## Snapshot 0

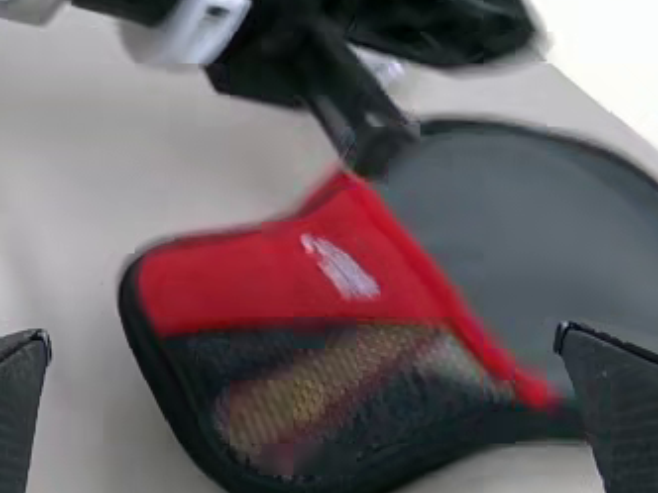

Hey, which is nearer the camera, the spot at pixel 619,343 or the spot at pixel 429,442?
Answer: the spot at pixel 619,343
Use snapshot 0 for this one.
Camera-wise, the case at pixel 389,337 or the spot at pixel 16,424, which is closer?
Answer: the spot at pixel 16,424
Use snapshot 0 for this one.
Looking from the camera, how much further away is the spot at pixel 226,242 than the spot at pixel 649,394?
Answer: about 21.5 centimeters
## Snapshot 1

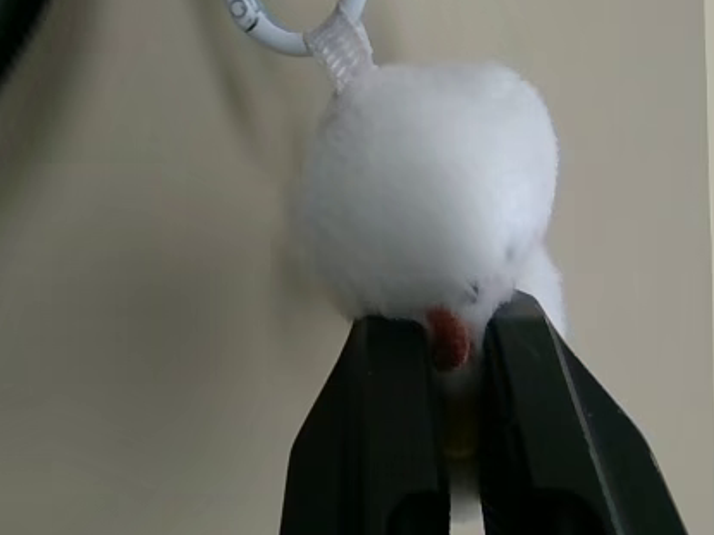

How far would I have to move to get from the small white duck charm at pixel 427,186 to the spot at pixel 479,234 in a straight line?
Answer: about 0.8 centimeters
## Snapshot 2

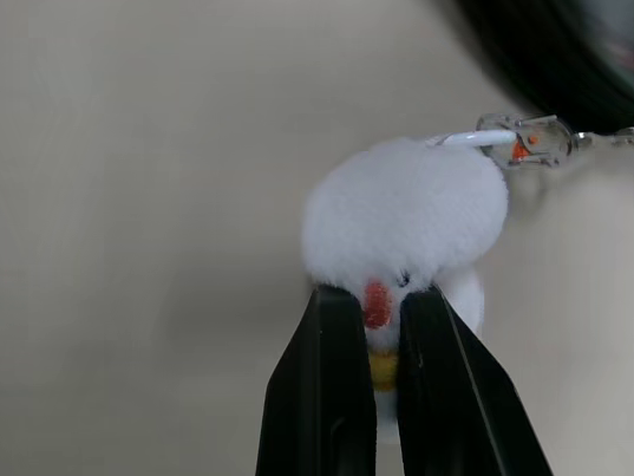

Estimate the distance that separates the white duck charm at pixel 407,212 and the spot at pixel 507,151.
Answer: about 3.5 centimeters
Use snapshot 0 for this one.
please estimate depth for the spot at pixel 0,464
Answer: about 8.0 centimeters
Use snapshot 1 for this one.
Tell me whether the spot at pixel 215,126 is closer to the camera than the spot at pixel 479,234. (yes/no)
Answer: no
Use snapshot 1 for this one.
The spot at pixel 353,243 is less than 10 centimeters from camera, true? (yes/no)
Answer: yes
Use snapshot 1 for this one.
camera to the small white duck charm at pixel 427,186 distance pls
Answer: about 7.8 centimeters
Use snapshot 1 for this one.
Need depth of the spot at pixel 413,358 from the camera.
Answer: about 7.3 centimeters
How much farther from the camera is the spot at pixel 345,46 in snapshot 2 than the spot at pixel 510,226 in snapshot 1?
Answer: 2.2 centimeters
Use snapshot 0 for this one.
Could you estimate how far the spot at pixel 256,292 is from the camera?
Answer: about 29.1 centimeters
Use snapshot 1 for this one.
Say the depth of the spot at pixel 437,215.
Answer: about 7.7 centimeters
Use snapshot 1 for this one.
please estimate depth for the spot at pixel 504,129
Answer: about 8.2 centimeters
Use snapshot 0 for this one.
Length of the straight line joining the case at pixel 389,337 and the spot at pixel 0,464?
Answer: about 22.2 centimeters
